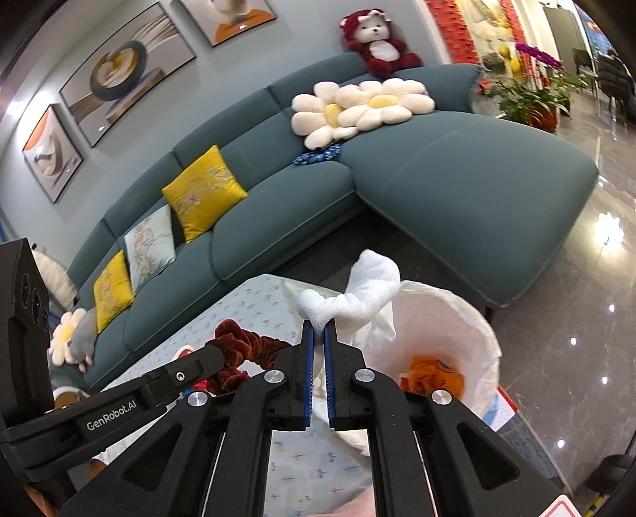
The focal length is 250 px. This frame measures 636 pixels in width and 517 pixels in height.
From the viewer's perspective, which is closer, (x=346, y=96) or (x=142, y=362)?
(x=142, y=362)

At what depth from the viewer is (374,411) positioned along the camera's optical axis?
0.064m

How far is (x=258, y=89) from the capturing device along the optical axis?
50.03 inches

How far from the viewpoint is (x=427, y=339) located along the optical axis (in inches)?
16.63

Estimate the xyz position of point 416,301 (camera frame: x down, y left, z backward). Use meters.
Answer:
(0.053, -0.154, -0.369)

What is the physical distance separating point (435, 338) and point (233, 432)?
437mm

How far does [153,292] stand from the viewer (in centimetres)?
104.7

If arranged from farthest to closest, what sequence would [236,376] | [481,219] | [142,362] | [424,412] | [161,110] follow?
[161,110], [142,362], [481,219], [236,376], [424,412]

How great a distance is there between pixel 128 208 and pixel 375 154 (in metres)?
1.535

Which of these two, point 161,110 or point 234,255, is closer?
point 234,255

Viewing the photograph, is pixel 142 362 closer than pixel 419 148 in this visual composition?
Yes

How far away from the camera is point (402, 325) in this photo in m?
0.415

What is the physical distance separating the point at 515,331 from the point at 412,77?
1441 mm

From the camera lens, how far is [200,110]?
1219mm

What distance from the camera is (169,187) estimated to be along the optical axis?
1.208m

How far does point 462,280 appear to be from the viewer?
51.7 cm

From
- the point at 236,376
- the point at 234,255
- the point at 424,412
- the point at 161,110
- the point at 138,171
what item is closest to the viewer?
the point at 424,412

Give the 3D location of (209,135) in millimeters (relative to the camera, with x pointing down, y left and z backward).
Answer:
(-804, 669, -1235)

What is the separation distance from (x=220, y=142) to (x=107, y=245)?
1106 millimetres

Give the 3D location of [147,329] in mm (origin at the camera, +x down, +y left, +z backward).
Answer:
(299, 837, -960)

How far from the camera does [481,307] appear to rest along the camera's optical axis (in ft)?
2.200

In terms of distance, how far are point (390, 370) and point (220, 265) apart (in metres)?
0.777

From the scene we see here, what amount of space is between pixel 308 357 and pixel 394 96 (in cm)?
142.7
